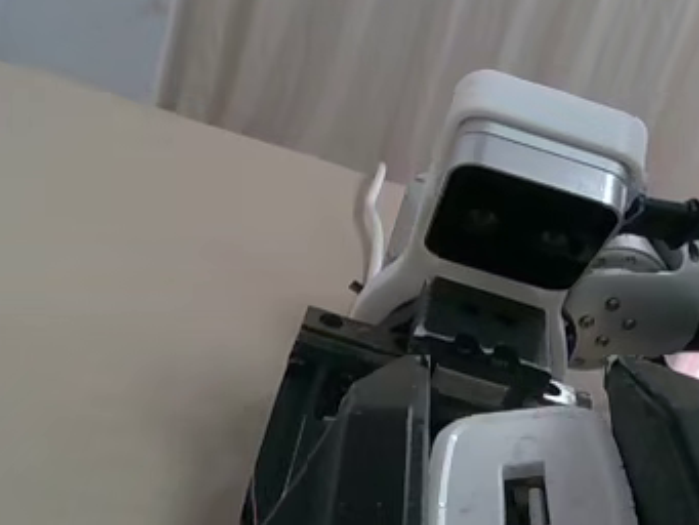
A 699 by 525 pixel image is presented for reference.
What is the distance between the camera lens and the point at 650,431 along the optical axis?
0.250 ft

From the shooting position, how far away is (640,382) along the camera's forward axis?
0.278 ft

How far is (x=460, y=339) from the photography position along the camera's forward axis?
0.183 m

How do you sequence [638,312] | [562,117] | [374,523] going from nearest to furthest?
[374,523], [562,117], [638,312]

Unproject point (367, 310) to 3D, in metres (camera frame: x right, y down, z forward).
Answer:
(0.005, 0.013, 0.221)

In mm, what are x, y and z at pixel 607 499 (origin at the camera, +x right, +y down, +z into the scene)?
(26, 24, 77)

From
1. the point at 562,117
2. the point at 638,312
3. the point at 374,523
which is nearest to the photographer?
the point at 374,523

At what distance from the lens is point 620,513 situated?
0.246 feet

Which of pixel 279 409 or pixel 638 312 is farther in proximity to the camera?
pixel 638 312

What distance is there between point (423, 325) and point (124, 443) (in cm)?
10.7

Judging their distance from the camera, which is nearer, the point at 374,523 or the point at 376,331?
the point at 374,523

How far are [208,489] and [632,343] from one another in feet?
0.525

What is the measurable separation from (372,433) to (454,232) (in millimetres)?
117

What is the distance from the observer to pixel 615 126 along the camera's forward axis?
188 millimetres

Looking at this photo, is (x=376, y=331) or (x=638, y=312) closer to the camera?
(x=376, y=331)

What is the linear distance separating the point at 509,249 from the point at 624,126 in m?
0.040

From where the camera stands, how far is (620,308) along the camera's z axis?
0.279 metres

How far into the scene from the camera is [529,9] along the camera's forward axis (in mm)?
1409

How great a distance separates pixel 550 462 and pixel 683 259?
0.221m

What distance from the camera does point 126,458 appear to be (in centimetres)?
23.4

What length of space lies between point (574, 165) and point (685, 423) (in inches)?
4.60

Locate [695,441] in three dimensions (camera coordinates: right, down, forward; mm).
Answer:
(31, 16, 69)

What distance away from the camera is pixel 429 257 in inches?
7.87
